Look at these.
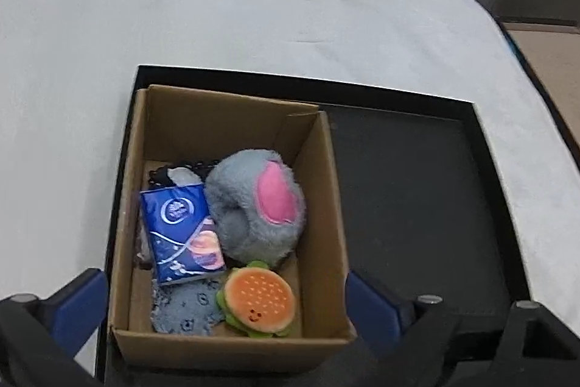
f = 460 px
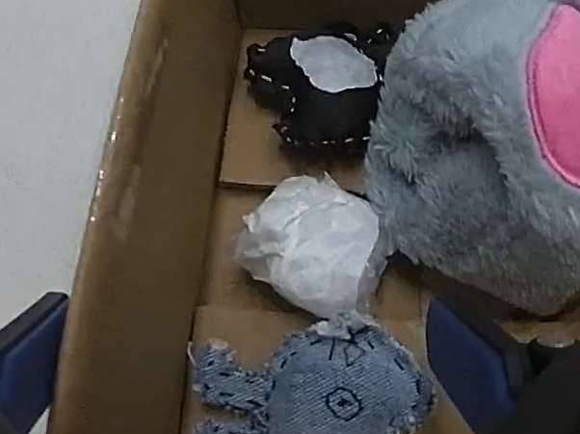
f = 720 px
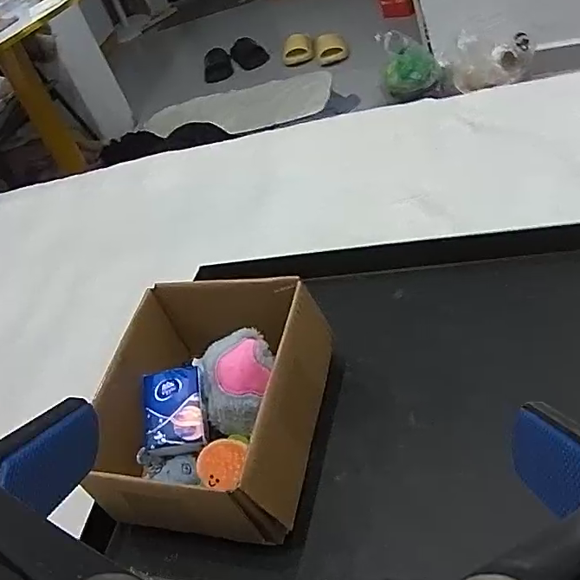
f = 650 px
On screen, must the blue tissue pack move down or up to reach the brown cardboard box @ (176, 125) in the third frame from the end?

up

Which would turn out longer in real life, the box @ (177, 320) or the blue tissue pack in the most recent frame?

box

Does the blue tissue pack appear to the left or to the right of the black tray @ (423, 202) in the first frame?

left

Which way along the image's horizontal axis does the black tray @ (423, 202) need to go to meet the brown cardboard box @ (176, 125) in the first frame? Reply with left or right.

left

